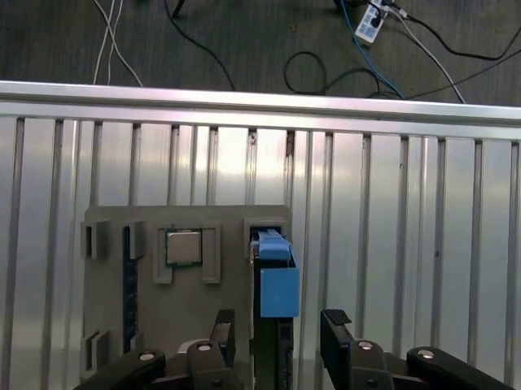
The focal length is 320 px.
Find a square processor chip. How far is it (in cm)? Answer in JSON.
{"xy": [184, 246], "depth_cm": 31.2}
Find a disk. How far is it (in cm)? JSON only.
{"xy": [273, 280], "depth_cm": 17.3}
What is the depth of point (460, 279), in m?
0.336
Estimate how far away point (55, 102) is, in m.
0.333
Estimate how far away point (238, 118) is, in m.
0.335
